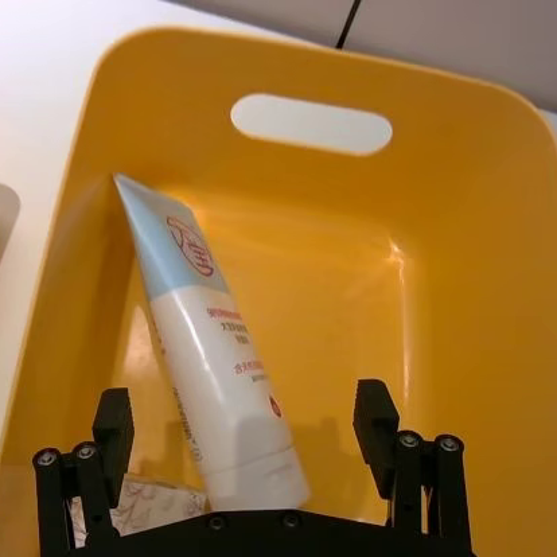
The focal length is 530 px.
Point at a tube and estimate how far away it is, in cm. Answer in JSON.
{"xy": [237, 431], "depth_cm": 20.8}
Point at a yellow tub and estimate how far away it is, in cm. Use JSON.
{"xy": [411, 265], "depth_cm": 32.9}
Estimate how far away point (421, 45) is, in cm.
36.7
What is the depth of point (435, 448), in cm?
15.0
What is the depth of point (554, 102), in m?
0.39
